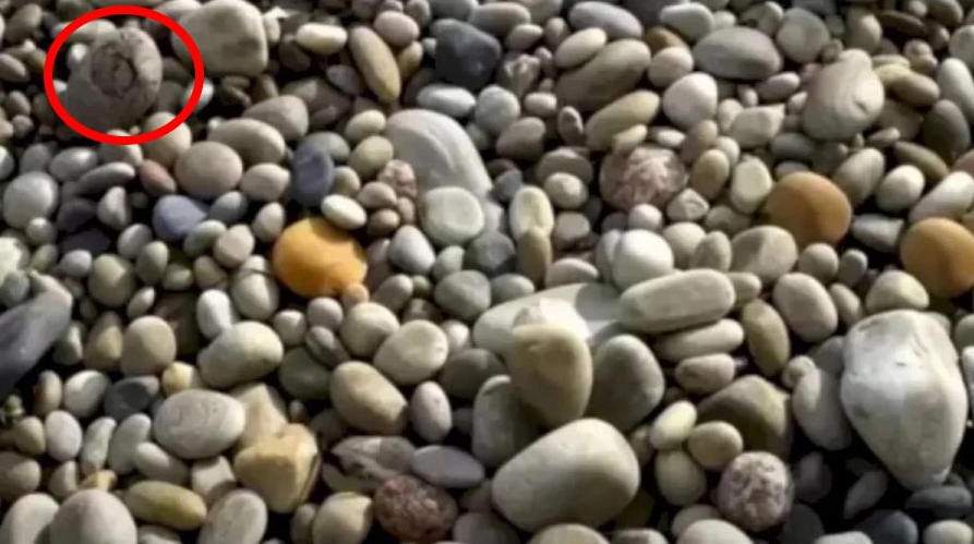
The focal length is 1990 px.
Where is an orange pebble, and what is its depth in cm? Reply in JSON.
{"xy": [317, 258], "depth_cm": 88.2}
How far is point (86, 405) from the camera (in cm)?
85.8
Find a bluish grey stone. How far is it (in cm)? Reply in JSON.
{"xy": [437, 150], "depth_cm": 92.7}
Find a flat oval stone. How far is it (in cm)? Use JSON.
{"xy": [572, 294], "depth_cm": 87.8}
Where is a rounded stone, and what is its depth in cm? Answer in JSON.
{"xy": [566, 471], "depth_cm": 79.6}
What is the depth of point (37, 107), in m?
0.95
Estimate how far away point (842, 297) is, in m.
0.87
